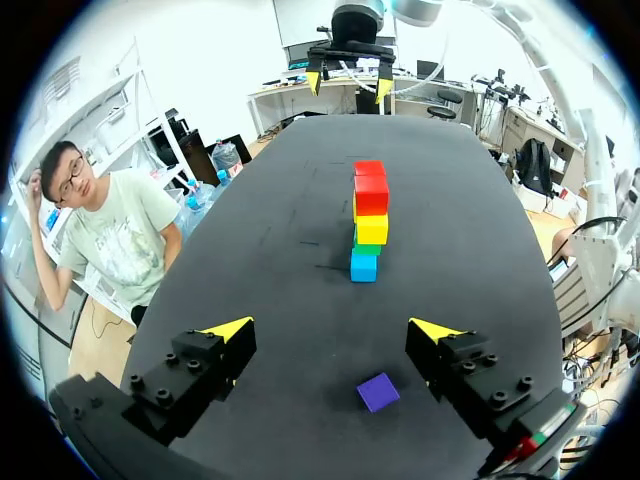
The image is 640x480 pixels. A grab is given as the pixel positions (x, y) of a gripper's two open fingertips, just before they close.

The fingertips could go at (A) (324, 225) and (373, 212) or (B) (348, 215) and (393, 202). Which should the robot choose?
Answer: B

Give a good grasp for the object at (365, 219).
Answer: [[346, 204], [396, 207]]

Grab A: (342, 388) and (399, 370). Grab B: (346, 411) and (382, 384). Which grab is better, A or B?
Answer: A

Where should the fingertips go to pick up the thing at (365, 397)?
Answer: [[353, 404], [399, 379]]

